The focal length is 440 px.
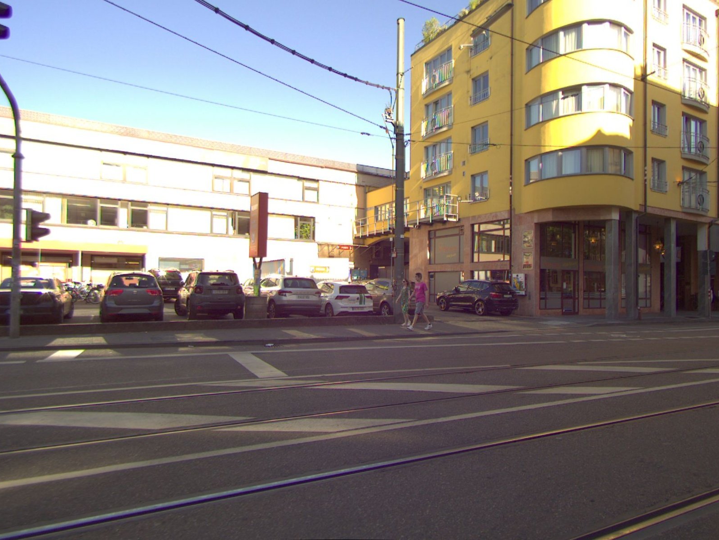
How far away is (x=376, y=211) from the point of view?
3723 cm

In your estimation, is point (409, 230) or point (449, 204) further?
point (409, 230)

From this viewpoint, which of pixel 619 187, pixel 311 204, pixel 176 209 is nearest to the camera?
pixel 619 187

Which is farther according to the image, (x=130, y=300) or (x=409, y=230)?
(x=409, y=230)

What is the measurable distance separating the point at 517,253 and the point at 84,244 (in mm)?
24710

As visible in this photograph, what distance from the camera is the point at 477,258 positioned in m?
26.5

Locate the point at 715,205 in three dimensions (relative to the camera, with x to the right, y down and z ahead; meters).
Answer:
(20.17, -3.51, 25.81)

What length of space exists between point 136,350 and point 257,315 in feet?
15.6

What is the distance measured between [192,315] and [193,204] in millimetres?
19071

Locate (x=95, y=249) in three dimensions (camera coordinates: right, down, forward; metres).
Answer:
(-17.01, -1.22, 27.90)

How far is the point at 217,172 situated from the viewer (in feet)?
106

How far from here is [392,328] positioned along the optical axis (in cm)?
1473

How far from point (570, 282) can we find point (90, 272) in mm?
28618

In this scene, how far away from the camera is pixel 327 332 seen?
13.1 metres

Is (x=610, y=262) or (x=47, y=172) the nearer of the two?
(x=610, y=262)

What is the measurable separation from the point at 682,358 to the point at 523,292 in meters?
12.9

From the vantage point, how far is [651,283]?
2785 cm

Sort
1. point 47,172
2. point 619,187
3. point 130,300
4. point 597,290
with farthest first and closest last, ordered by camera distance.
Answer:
point 47,172 > point 597,290 > point 619,187 > point 130,300

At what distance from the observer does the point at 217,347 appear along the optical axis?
10.5 m

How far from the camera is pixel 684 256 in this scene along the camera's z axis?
105 feet

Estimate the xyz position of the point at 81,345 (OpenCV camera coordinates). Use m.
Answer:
(-6.46, 1.68, 10.04)

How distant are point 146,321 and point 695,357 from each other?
1367 cm

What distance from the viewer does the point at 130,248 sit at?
27114mm
